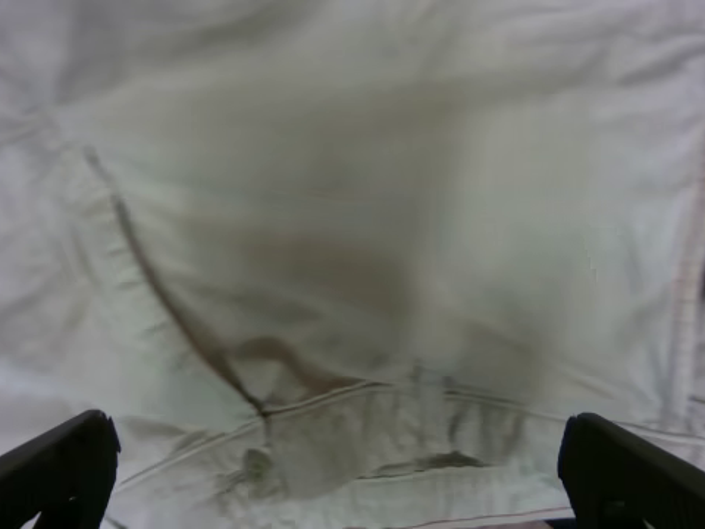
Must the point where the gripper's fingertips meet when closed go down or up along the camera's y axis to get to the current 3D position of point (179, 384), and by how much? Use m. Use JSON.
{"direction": "down", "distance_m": 0.025}

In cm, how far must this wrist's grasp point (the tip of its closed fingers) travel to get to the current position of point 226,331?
14.9

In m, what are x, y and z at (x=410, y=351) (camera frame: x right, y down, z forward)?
(0.029, 0.044, 0.243)

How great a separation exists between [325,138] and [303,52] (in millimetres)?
40

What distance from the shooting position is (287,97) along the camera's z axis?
22.0cm

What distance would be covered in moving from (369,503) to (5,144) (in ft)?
0.82

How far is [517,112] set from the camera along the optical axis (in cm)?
23.2

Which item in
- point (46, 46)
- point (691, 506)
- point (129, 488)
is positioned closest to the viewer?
point (691, 506)

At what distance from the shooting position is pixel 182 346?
230 millimetres

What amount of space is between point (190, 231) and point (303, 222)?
53 mm

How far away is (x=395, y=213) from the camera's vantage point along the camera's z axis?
0.767 ft

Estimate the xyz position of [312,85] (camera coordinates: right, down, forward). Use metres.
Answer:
(-0.019, -0.083, 0.220)

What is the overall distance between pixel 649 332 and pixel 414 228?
0.434ft

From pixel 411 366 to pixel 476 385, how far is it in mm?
35

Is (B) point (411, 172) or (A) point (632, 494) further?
(B) point (411, 172)

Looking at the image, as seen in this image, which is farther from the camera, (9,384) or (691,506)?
(9,384)

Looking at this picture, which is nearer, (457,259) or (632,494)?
(632,494)

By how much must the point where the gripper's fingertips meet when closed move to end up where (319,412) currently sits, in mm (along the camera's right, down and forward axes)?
(-14, 41, 149)

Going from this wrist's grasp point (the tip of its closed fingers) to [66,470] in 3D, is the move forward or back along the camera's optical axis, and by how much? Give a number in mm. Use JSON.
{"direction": "back", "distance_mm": 18}

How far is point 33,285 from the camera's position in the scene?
0.710 ft

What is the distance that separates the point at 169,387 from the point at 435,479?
0.15m

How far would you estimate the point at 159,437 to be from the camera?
0.23 meters

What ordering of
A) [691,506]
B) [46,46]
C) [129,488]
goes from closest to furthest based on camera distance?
[691,506], [46,46], [129,488]

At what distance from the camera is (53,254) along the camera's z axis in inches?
8.50

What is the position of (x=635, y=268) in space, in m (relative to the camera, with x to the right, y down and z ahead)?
(0.143, 0.002, 0.244)

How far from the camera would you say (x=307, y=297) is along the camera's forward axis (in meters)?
0.23

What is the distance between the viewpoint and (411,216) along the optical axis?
0.23 metres
